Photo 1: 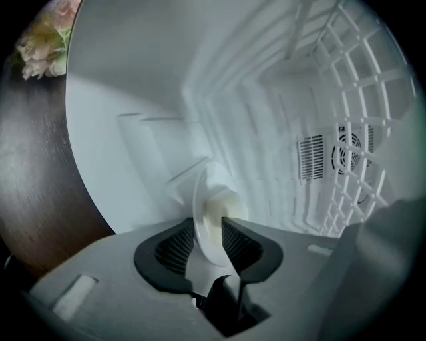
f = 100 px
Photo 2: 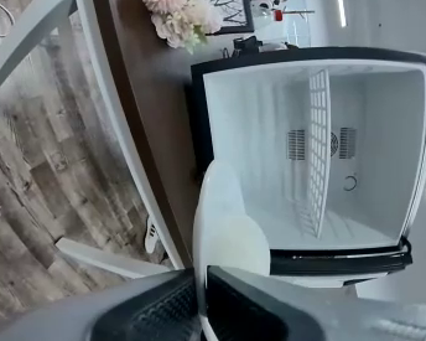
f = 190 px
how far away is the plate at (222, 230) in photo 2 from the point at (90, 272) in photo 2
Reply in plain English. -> Straight-line distance, the point at (90, 272) in photo 2 to the plate at (222, 230) in photo 2: 1159 millimeters.
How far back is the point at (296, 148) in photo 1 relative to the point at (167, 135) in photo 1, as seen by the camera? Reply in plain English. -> The camera's distance to the point at (296, 148) in photo 1 is greater than its distance to the point at (167, 135) in photo 1 by 51 millimeters.
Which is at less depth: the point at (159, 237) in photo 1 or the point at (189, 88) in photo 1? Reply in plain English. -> The nearer to the camera, of the point at (159, 237) in photo 1 and the point at (189, 88) in photo 1, is the point at (159, 237) in photo 1.
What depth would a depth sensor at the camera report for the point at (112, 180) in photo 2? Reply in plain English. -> The estimated depth of the point at (112, 180) in photo 2 from the camera is 1097 millimeters.
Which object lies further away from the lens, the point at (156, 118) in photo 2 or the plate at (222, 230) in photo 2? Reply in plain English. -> Comparing the plate at (222, 230) in photo 2 and the point at (156, 118) in photo 2, the more distant object is the point at (156, 118) in photo 2.
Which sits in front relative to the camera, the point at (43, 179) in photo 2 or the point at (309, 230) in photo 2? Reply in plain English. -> Checking the point at (43, 179) in photo 2 against the point at (309, 230) in photo 2, the one with less depth is the point at (309, 230) in photo 2.
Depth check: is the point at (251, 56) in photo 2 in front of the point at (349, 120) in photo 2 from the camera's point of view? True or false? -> true
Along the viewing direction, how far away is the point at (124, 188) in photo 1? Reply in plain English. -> The distance from the camera to the point at (124, 188) in photo 1 is 61 millimeters.
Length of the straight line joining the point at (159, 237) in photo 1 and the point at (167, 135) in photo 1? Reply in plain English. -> The vector from the point at (159, 237) in photo 1 to the point at (167, 135) in photo 1 has a length of 96 millimeters.
